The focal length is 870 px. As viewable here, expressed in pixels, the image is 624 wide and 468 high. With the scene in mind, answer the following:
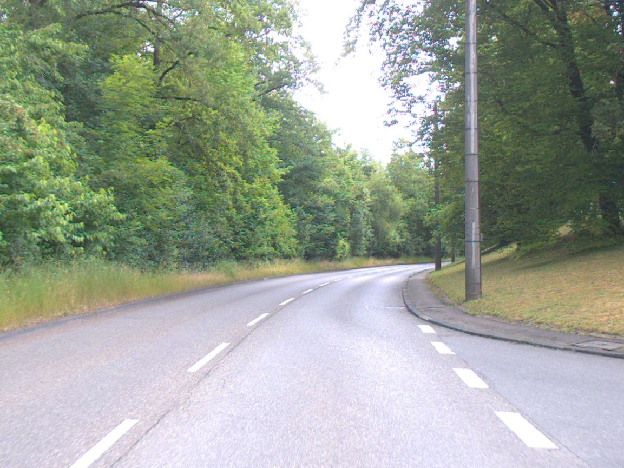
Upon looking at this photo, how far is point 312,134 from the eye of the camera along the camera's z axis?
64247 millimetres

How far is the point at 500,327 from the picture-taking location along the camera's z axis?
15.9 m

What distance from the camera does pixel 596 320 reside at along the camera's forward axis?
15.0 meters

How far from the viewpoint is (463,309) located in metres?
19.9

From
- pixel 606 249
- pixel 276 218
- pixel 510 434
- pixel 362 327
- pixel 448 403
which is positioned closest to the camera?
pixel 510 434

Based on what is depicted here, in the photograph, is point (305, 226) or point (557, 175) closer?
point (557, 175)

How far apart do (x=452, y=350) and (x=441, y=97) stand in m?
13.8

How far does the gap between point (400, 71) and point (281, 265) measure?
24687 mm

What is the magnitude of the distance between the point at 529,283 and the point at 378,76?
1059cm

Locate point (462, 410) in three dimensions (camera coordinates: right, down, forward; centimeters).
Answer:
(145, 162, 839)

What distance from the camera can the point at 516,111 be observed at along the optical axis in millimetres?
26553

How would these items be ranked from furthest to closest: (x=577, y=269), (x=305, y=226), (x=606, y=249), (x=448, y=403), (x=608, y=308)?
(x=305, y=226) → (x=606, y=249) → (x=577, y=269) → (x=608, y=308) → (x=448, y=403)

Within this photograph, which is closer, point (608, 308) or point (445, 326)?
point (608, 308)

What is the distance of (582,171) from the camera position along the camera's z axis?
90.3 ft

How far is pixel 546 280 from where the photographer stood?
2133 centimetres

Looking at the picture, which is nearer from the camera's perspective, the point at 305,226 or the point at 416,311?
the point at 416,311

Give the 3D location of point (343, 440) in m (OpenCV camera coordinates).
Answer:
(0.25, 1.57, 6.98)

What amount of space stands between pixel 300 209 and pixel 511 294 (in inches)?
1660

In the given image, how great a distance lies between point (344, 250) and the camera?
260ft

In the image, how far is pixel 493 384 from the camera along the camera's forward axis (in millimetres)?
10271

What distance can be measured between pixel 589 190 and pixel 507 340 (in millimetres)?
13856

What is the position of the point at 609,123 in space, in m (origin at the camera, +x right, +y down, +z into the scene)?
(8.06, -2.87, 23.62)

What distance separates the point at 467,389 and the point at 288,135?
52546mm
